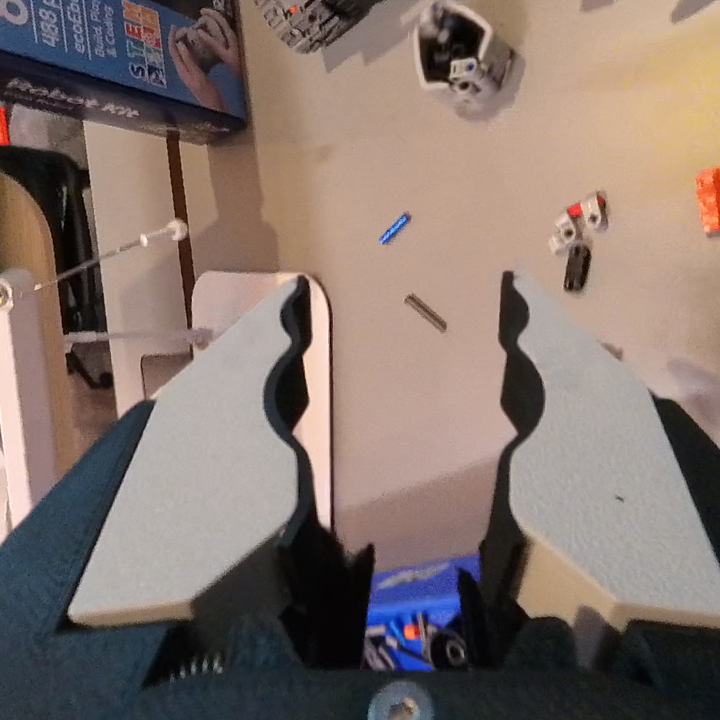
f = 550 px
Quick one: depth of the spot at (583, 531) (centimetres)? 6.9 cm.
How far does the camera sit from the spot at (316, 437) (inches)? 15.5 in.
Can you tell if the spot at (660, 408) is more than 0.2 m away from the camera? Nope.
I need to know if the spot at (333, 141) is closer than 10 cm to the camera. Nope.
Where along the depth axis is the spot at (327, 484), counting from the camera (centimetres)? 39.3 cm.
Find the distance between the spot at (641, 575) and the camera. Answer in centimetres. 6.3 cm.
